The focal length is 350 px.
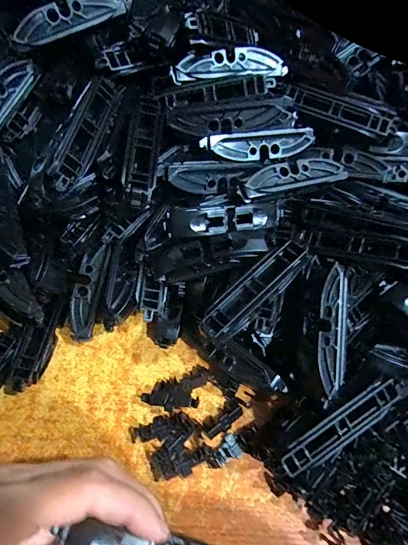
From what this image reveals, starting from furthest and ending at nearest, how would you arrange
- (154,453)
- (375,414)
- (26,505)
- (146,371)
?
(146,371) > (154,453) > (375,414) > (26,505)

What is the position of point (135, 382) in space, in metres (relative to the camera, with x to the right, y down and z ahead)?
(-0.045, 0.073, 0.232)

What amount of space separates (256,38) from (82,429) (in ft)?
0.976

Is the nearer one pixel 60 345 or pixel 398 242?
pixel 398 242

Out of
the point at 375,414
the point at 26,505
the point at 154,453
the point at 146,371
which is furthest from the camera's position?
the point at 146,371

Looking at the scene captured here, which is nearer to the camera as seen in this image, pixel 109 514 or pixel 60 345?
pixel 109 514

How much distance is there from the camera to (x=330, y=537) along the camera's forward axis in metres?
0.183

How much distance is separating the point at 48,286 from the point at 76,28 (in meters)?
0.169

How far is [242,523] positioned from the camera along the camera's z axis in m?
0.195

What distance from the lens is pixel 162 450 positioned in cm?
21.0

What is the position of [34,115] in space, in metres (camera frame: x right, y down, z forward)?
(-0.123, -0.114, 0.254)

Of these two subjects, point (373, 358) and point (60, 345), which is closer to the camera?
point (373, 358)

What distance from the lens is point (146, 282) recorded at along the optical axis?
230 mm

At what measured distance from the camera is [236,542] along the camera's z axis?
19.1 centimetres

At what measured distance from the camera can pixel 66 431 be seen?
0.707ft

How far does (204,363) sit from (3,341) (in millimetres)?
132

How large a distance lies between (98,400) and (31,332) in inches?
2.46

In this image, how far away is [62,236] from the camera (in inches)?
9.02

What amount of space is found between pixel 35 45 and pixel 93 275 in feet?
0.502

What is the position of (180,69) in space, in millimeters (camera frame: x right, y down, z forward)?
(-15, -134, 230)

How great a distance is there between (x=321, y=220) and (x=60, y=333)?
0.198 meters

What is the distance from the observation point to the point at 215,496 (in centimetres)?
20.1

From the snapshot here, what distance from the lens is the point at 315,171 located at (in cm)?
23.1
